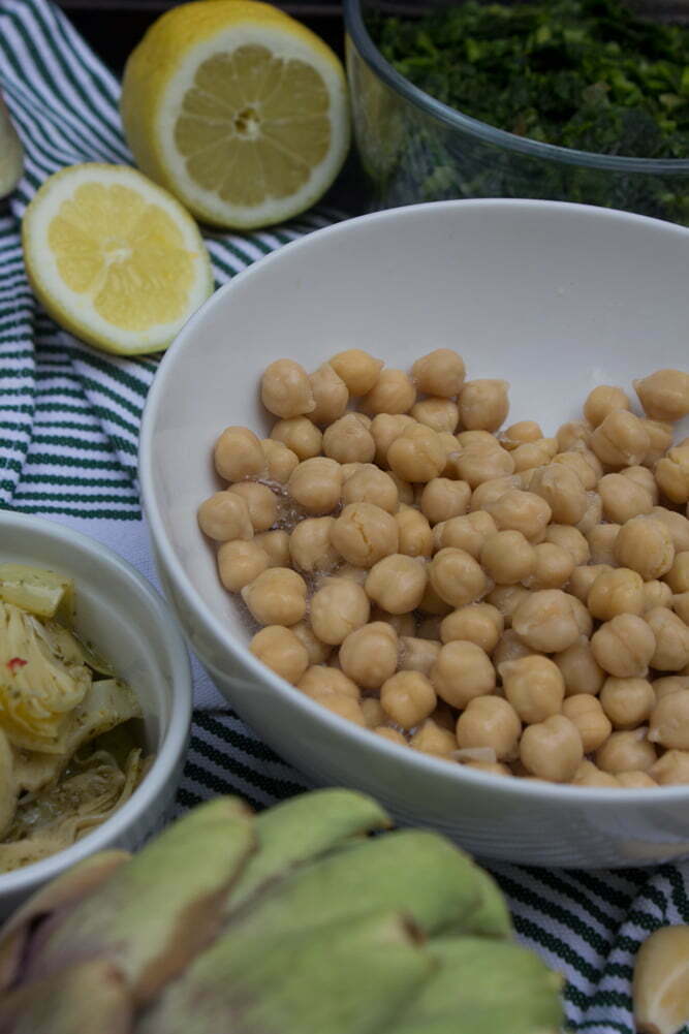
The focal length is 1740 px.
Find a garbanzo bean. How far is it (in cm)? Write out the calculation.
Location: (463, 674)
Edge pixels: (448, 703), (475, 644)
Size in pixels = √((475 − 448)² + (703 − 644)²) = 65 px
Actual size ≈ 1.2 cm
Distance = focal length × actual size ÷ size in pixels = 1740 × 1.2 ÷ 65 = 32.1 cm
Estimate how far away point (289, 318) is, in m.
0.381
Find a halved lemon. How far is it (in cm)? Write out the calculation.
Location: (115, 257)
Edge pixels: (44, 183), (181, 325)
Size in pixels = √((181 − 44)² + (325 − 183)²) = 197 px
Actual size ≈ 5.0 cm
Distance = focal length × actual size ÷ size in pixels = 1740 × 5.0 ÷ 197 = 44.2 cm
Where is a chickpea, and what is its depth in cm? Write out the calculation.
Location: (371, 655)
Edge pixels: (359, 685), (382, 622)
Size in pixels = √((382 − 359)² + (685 − 622)²) = 67 px
Actual size ≈ 1.3 cm
Distance = focal length × actual size ÷ size in pixels = 1740 × 1.3 ÷ 67 = 33.8 cm
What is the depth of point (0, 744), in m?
0.306
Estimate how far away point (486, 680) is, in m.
0.328
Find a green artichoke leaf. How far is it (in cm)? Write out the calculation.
Location: (156, 903)
Edge pixels: (28, 979), (251, 822)
Size in pixels = √((251 − 28)² + (979 − 822)²) = 273 px
Actual size ≈ 4.0 cm
Distance = focal length × actual size ÷ size in pixels = 1740 × 4.0 ÷ 273 = 25.5 cm
